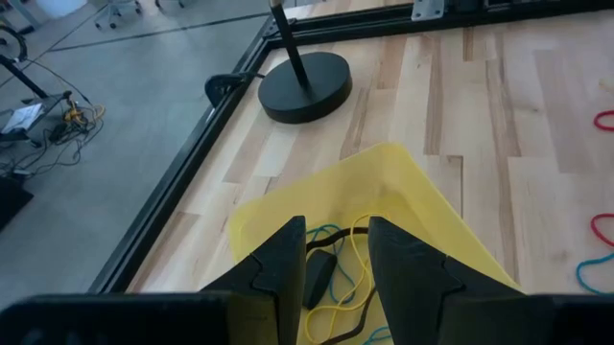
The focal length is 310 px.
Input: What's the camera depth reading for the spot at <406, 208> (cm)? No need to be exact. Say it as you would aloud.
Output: thirty-three centimetres
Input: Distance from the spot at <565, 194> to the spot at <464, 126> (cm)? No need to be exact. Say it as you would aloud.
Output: thirteen centimetres
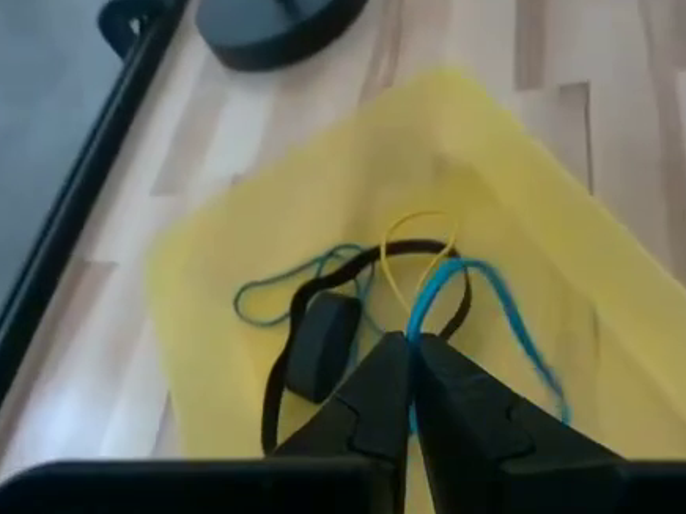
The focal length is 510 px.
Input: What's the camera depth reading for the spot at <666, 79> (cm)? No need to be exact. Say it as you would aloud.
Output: twenty-seven centimetres
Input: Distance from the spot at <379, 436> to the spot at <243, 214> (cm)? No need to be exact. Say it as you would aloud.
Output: twenty-two centimetres
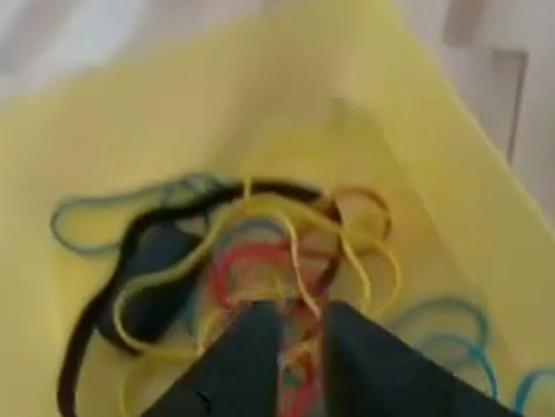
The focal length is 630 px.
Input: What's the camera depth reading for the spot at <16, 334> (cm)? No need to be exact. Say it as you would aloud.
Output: twenty-four centimetres
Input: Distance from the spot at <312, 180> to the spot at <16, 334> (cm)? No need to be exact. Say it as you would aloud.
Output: fourteen centimetres
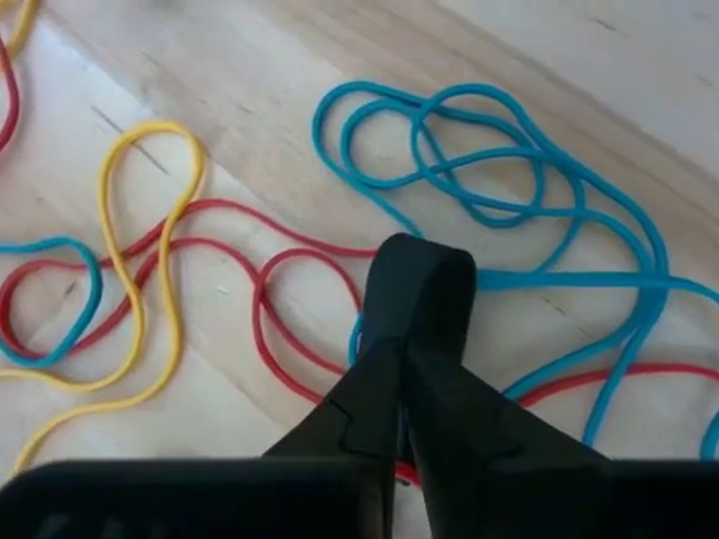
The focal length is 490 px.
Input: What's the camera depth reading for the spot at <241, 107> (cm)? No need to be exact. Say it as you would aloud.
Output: fourteen centimetres
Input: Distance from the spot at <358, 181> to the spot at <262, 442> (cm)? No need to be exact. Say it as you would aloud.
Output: eight centimetres
